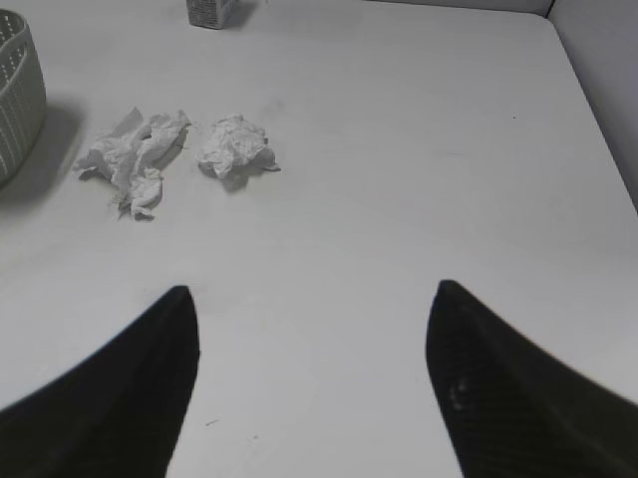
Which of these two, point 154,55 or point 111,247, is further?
point 154,55

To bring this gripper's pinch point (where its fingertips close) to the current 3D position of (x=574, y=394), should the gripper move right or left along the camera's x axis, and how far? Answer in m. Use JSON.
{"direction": "right", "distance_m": 0.039}

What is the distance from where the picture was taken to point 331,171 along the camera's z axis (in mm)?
433

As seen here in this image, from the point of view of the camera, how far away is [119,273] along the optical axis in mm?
359

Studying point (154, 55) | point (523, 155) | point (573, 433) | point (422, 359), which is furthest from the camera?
point (154, 55)

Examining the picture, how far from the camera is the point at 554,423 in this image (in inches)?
2.57

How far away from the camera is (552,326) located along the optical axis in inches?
13.69

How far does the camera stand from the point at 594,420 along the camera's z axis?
6.6cm

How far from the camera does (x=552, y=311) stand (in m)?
0.355

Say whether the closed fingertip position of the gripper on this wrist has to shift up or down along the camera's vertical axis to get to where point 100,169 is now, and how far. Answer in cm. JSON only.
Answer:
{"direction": "up", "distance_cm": 6.8}

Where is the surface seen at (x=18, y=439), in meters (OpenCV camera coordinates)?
(-0.039, 0.028, 0.063)

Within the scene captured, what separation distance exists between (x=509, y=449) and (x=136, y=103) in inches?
18.81

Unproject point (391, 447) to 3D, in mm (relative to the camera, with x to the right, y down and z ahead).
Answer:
(42, 135, 292)

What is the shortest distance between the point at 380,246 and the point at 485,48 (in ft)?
1.045

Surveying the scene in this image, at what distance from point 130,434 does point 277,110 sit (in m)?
0.428

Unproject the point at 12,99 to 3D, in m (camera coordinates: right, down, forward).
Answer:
(-0.241, -0.095, 0.385)

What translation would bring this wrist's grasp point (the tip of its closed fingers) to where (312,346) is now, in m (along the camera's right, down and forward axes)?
(-0.005, 0.059, 0.209)

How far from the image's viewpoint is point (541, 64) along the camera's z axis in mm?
550

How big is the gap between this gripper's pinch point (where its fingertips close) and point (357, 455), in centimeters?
20.3

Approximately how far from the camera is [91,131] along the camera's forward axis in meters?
0.451

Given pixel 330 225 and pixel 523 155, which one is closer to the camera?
pixel 330 225

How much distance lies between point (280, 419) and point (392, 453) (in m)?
0.069

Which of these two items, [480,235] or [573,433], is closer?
[573,433]

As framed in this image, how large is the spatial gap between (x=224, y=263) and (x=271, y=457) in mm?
141

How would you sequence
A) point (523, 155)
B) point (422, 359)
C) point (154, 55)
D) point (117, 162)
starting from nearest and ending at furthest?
point (422, 359) → point (117, 162) → point (523, 155) → point (154, 55)

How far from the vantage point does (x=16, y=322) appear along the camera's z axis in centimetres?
33.2

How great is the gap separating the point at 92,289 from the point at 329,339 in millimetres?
172
